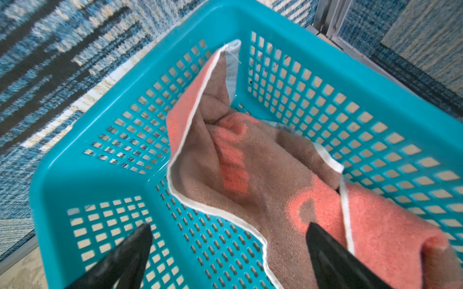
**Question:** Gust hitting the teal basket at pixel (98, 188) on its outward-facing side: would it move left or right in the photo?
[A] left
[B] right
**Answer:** B

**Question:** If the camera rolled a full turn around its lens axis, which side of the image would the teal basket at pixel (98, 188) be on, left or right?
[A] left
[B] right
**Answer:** A

